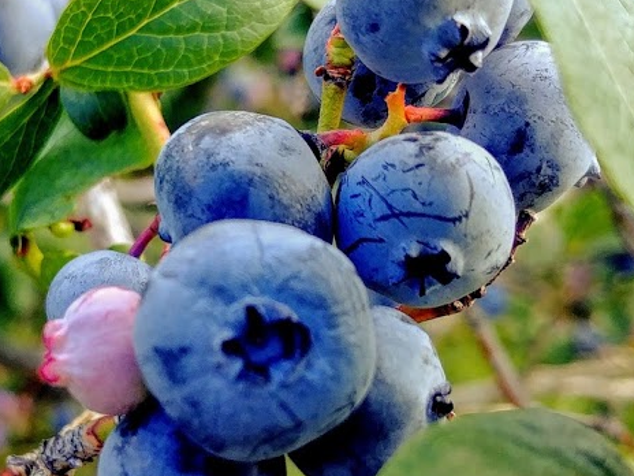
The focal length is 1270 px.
<question>Quick one: depth of the green leaf at pixel 631,104, in cm? Reply in plain English.</question>
<answer>Looks like 8.9 cm.</answer>
<question>For a two-finger grasp, how wide is the blueberry at pixel 254,337, in cm? Reply in plain English.</question>
<answer>Roughly 1.6 cm.</answer>
<question>What's nearer the camera in this picture, the green foliage at pixel 178,2 or the blueberry at pixel 254,337? Reply in plain English.</question>
<answer>The blueberry is nearer.</answer>
